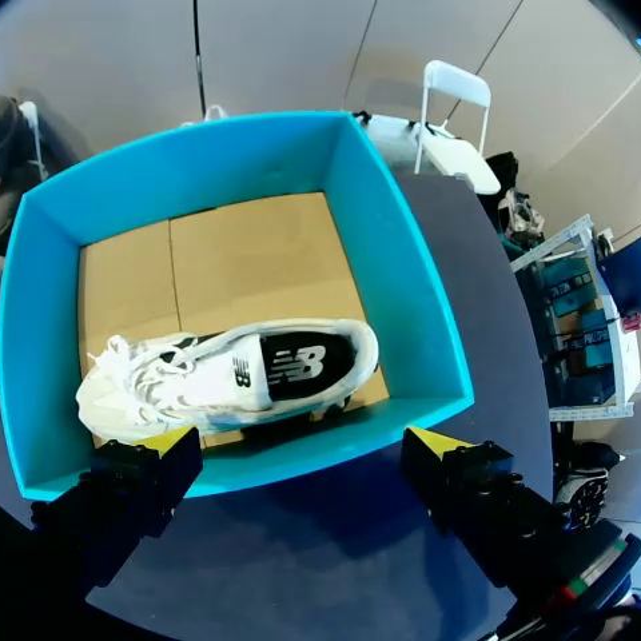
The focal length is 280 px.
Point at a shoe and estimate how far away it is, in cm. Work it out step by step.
Position in the image: (261, 373)
Endpoints: (223, 332), (232, 429)
Apparent span = sqrt((232 - 223)**2 + (429 - 332)**2) = 97 px
Physical span ~ 7.0 cm
Distance from the camera = focal length * physical span / apparent span = 280 * 7.0 / 97 = 20.2 cm
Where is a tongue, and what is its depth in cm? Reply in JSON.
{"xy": [227, 379], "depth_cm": 19.0}
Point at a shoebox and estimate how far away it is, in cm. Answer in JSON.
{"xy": [285, 219], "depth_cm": 33.8}
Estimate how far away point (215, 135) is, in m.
0.22
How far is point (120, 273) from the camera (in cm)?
29.4
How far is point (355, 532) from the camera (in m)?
0.27
